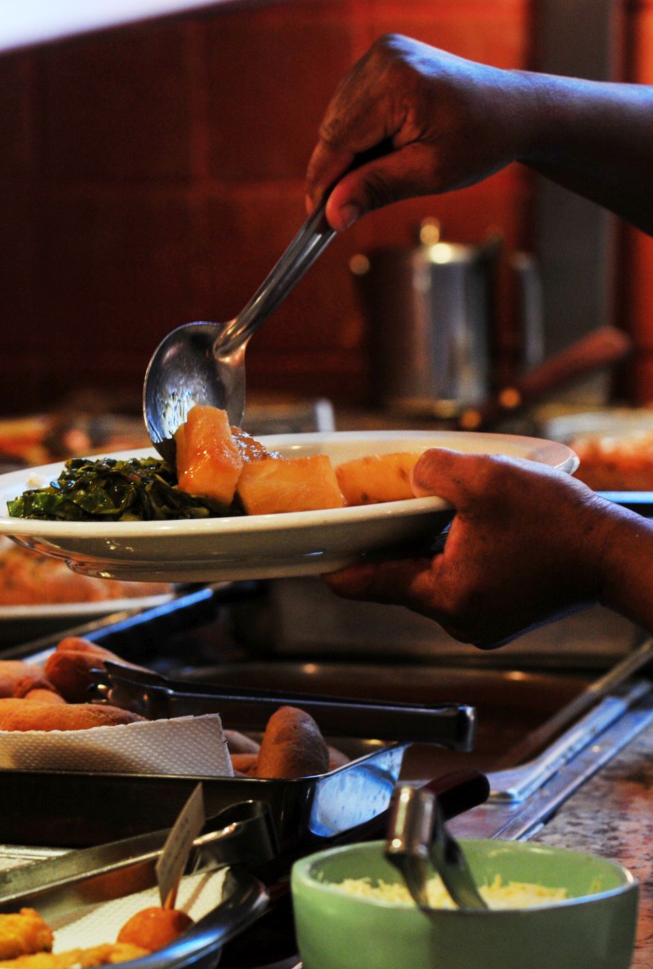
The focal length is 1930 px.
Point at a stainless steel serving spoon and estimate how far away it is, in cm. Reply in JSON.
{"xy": [227, 344], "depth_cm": 117.0}
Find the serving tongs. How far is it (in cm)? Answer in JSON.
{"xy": [265, 703], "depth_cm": 113.3}
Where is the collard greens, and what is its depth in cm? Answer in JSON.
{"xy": [115, 494], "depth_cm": 102.3}
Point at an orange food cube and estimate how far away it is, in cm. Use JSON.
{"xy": [289, 486], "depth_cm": 99.0}
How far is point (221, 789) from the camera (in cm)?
94.8
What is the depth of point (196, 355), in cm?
116.2
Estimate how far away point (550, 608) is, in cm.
99.5
